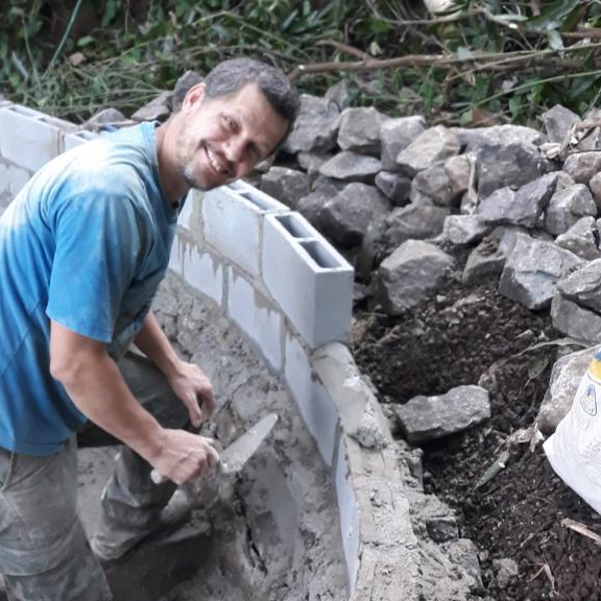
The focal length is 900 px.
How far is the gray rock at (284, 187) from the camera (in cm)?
393.6
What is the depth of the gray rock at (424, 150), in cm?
362.7
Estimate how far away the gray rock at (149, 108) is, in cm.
456.6
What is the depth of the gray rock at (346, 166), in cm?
386.0
